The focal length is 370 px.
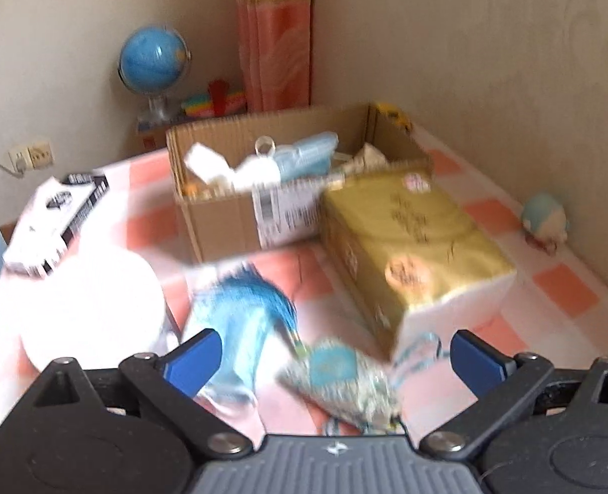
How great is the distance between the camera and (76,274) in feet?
0.691

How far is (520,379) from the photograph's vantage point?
76mm

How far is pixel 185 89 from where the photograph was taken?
1132 mm

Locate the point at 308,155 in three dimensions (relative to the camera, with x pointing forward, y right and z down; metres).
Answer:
(0.358, 0.004, -0.090)

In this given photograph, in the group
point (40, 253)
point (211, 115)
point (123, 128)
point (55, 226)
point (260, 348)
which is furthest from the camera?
point (123, 128)

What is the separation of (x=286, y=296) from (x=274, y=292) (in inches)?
0.94

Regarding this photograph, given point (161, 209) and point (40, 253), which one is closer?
point (40, 253)

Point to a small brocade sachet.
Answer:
[341,379]

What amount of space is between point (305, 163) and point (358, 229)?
133 mm

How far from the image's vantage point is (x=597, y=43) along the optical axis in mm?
219

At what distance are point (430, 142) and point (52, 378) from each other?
1.629ft

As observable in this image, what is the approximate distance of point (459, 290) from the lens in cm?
20.9

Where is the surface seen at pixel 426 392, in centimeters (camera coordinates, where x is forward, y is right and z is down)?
(22.1, 7.8, 9.6)

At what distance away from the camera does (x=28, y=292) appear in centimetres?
28.8

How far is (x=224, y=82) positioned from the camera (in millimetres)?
1141

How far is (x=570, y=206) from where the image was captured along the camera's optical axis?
0.310 metres

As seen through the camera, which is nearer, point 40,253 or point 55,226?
point 40,253

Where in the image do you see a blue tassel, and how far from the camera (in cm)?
(261, 294), 25.4 cm

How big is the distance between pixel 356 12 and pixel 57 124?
1.022m
